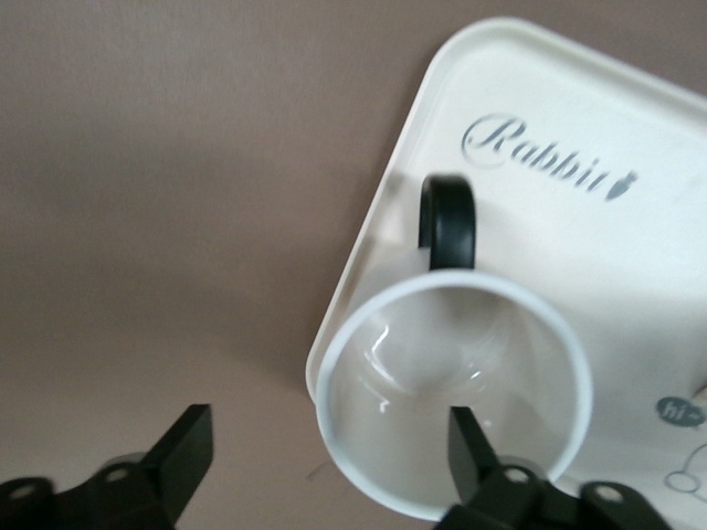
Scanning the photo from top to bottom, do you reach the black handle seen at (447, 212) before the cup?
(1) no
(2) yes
2
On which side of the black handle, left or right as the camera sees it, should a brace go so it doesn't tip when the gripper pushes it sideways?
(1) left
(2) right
2
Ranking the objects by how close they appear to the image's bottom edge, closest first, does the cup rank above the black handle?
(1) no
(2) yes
2
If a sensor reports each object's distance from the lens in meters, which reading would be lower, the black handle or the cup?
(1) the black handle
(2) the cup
1
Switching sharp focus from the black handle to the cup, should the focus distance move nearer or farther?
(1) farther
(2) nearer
1
